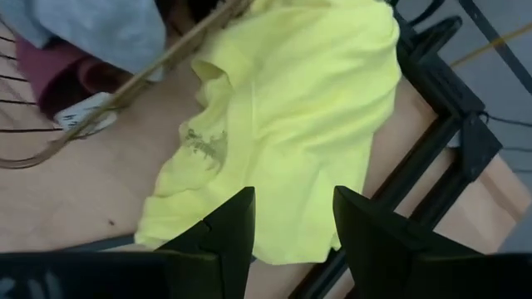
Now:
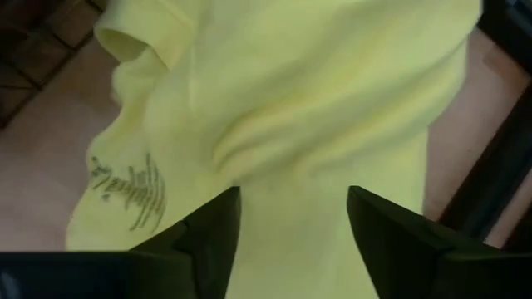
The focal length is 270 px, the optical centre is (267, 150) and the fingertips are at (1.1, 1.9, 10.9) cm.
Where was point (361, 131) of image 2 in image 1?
[334, 132]
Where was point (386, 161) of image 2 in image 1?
[345, 152]
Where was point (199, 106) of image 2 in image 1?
[256, 110]
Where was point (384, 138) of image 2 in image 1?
[345, 138]
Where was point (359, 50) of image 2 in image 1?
[337, 90]
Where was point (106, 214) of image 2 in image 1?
[194, 160]
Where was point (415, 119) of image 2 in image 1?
[362, 130]
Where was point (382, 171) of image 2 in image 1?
[341, 157]
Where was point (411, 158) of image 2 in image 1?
[357, 152]
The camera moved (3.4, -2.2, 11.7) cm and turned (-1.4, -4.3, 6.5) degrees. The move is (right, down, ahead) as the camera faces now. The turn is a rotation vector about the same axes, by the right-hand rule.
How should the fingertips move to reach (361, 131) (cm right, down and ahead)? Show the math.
In image 1: (334, 132)
Lens distortion: small
With the camera's turn undone = (334, 132) rotated by (1.4, 4.3, -6.5) degrees = (353, 116)
Disparity in y = 116 − 131 = -15 px
Pixels from centre = 116 − 150 = -34 px
Depth = (focal length × move down − pixels from centre × move ahead) / disparity = (270 × (-2.2) − (-34) × 11.7) / (-15) = (-594 − (-397.8)) / (-15) = -196.2 / (-15) = 13.1 cm
Right of the camera = (x − centre x) × depth / focal length = (361 − 267) × 13.1 / 270 = 4.6 cm
Down from the camera = (y − centre y) × depth / focal length = (131 − 150) × 13.1 / 270 = -0.9 cm
From the fingertips = (right, down, depth) − fingertips = (4.6, -0.9, 13.1) − (1.1, 1.9, 10.9) = (3.5, -2.8, 2.2) cm
Would the fingertips close on that exact spot? no
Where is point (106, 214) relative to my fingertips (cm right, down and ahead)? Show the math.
In image 1: (194, 160)
Lens distortion: small
With the camera's turn undone = (194, 160) rotated by (1.4, 4.3, -6.5) degrees = (217, 160)
Disparity in x = 217 − 106 = 111 px
Pixels from centre = 217 − 267 = -50 px
Depth = (focal length × move right − pixels from centre × move ahead) / disparity = (270 × 3.4 − (-50) × 11.7) / 111 = (918 − (-585)) / 111 = 1503 / 111 = 13.5 cm
Right of the camera = (x − centre x) × depth / focal length = (106 − 267) × 13.5 / 270 = -8.1 cm
Down from the camera = (y − centre y) × depth / focal length = (214 − 150) × 13.5 / 270 = 3.2 cm
From the fingertips = (right, down, depth) − fingertips = (-8.1, 3.2, 13.5) − (1.1, 1.9, 10.9) = (-9.2, 1.3, 2.6) cm
Would the fingertips close on that exact spot? no
